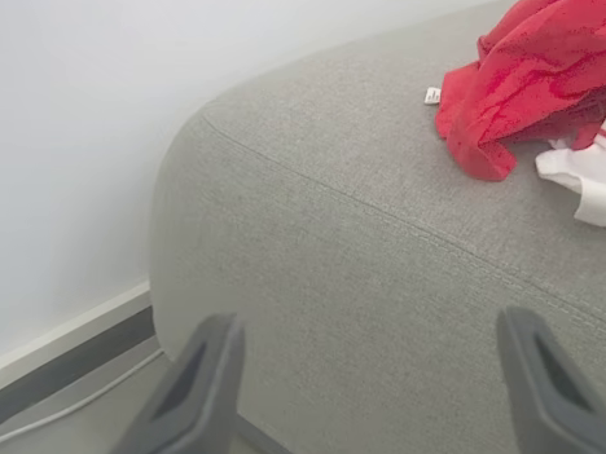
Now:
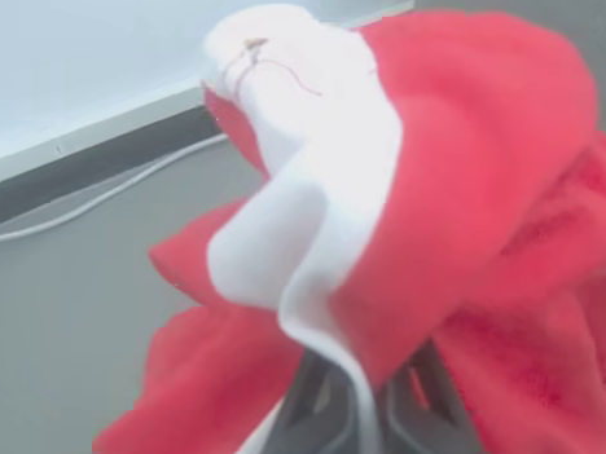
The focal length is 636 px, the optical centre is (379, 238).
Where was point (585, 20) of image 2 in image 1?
[293, 324]
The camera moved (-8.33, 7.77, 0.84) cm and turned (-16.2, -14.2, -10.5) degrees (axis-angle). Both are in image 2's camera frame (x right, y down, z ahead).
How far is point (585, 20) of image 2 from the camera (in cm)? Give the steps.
In image 1: (293, 324)
Lens distortion: small
Without the rotation = (293, 324) rotated by (16.2, 14.2, 10.5) degrees = (454, 140)
Shift in x = 454 − 585 = -131 px
Pixels from centre = 454 − 379 = 75 px
Depth = (focal length × move right − pixels from centre × move ahead) ÷ shift = (636 × (-8.33) − 75 × 0.84) ÷ (-131) = (-5297.88 − 63) ÷ (-131) = -5360.88 ÷ (-131) = 40.9 cm
